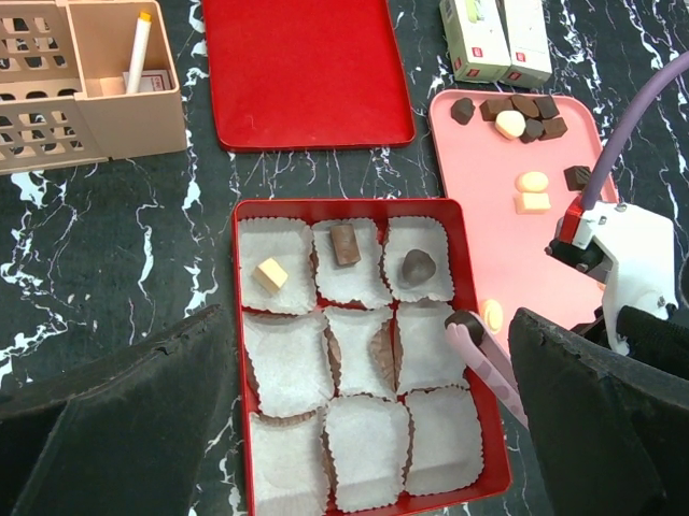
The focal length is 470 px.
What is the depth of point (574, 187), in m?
0.535
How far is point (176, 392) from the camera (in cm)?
10.9
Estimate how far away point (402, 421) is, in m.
0.399
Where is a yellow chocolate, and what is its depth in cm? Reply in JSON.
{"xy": [271, 274], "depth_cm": 38.5}
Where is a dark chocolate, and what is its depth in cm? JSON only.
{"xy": [462, 320], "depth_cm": 36.3}
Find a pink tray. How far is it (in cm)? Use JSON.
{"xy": [489, 173], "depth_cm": 51.1}
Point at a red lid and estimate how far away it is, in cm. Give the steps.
Position in the image: (306, 70)
Endpoints: (210, 76), (403, 70)
Span in pixels = sqrt((403 - 210)^2 + (76 - 70)^2) = 193 px
Actual span ≈ 20.5 cm
Distance = focal length * actual span / span in pixels = 470 * 20.5 / 193 = 49.9 cm
